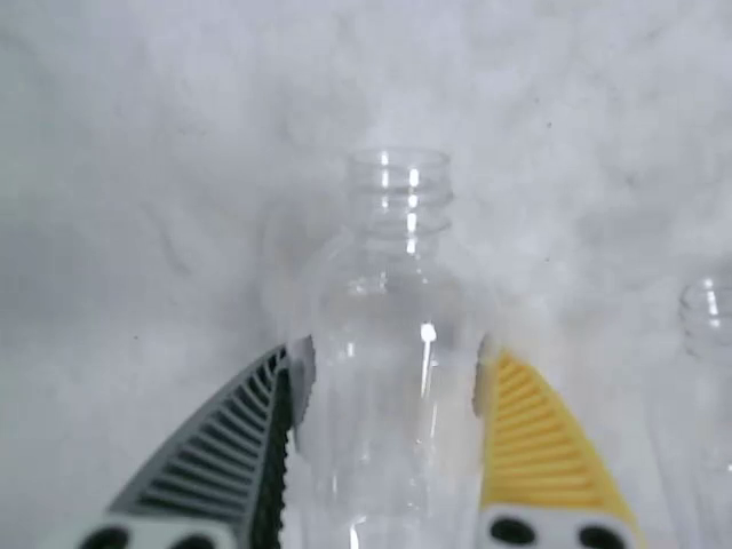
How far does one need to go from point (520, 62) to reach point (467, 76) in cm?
1.1

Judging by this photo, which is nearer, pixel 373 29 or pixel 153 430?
pixel 373 29

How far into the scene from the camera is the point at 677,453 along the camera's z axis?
142 millimetres

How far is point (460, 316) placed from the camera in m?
0.122

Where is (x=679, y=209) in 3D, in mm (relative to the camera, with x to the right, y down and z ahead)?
(72, -15, 120)

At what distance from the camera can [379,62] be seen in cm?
10.8

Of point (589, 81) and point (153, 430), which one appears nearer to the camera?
point (589, 81)

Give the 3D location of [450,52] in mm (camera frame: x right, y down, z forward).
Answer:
(17, -47, 108)

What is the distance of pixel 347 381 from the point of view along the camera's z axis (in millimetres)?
123

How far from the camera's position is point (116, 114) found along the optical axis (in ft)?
0.365

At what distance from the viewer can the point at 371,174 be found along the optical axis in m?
0.116

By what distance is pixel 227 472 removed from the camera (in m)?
0.086

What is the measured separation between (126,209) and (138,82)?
0.028m

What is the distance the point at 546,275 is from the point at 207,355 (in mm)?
87

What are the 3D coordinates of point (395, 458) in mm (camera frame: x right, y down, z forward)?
(7, 46, 131)

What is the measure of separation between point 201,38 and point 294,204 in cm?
3.9

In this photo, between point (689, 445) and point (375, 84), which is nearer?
point (375, 84)

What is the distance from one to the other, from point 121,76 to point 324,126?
0.043m

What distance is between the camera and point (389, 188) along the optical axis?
0.116 metres

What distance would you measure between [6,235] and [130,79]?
48 millimetres

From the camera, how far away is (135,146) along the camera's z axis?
113 millimetres
